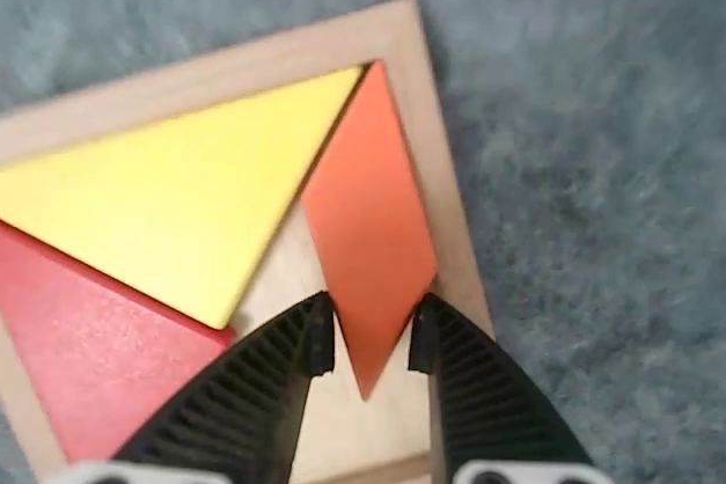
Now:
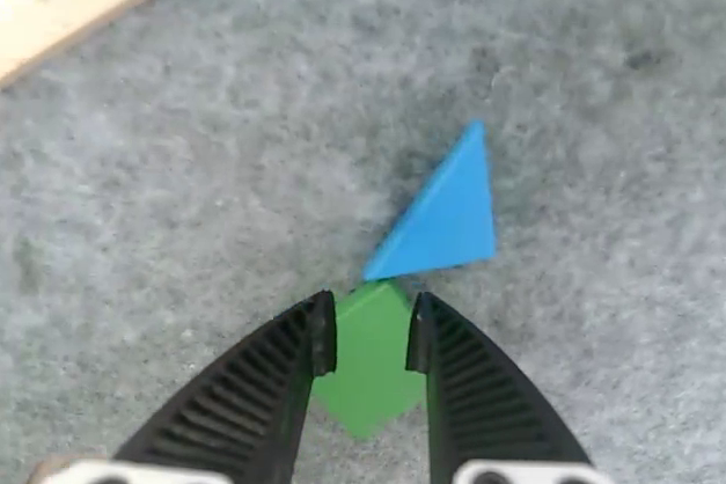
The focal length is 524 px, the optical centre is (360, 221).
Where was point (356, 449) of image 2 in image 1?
out of view
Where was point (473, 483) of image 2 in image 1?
on the gripper
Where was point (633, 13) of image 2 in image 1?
out of view
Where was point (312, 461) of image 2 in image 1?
out of view
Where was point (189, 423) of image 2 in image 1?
on the gripper
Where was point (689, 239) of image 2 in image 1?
out of view
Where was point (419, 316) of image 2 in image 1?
on the gripper
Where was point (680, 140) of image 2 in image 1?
out of view
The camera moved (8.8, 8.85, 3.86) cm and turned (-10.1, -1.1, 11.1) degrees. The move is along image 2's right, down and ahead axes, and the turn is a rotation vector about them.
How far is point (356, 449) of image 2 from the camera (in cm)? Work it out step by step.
In image 1: out of view, so can't triangulate
Estimated depth ≈ 16.7 cm
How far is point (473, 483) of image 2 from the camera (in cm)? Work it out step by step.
In image 1: it moves with the camera, so can't triangulate
Estimated depth ≈ 7.3 cm
